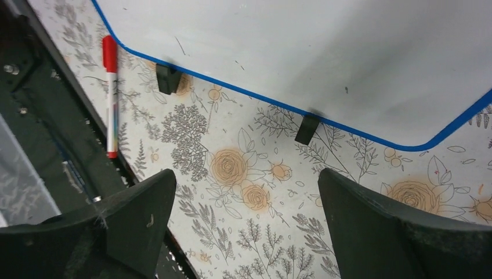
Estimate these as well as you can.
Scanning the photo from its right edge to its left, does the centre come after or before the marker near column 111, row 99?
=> before
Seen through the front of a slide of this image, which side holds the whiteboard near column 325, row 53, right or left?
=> right
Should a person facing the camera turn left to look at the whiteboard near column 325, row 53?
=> yes
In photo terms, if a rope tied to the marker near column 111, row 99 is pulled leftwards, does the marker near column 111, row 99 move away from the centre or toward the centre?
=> away from the centre
